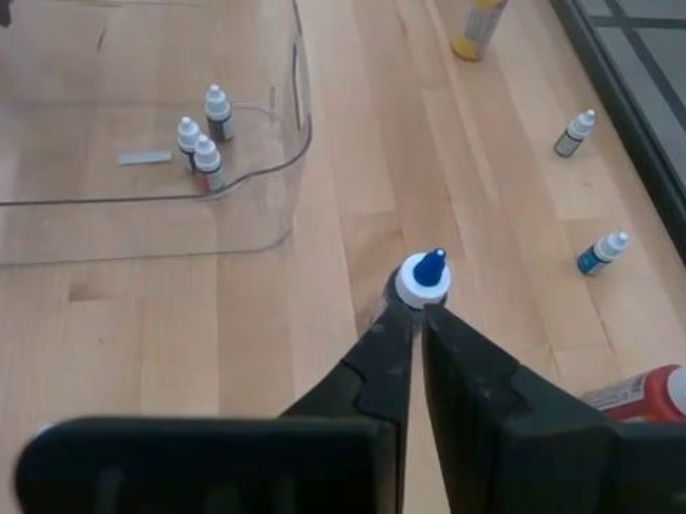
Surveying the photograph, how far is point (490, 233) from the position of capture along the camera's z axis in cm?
36.1

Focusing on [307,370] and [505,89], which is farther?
[505,89]

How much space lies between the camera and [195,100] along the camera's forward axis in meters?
0.398

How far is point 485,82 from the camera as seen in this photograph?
1.473ft

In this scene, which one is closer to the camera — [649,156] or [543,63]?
[649,156]

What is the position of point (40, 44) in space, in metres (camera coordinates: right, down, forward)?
(-0.259, -0.182, 0.411)

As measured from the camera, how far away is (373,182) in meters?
0.374

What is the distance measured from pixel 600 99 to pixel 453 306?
0.294 m

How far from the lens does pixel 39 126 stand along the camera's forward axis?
0.370 metres

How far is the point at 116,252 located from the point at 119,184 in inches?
2.57

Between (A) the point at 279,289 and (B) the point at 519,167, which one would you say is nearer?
(A) the point at 279,289

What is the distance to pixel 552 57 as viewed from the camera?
47.9 cm

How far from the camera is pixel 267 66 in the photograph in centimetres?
42.8

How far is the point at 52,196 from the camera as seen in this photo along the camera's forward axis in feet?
1.119

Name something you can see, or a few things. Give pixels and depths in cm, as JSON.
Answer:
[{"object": "blue-tipped bottle", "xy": [423, 279], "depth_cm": 23.6}]

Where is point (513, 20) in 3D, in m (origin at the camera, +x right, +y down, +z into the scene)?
(0.190, -0.264, 0.504)

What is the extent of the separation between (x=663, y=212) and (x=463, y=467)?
16.11 inches

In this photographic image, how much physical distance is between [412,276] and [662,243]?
0.884 ft
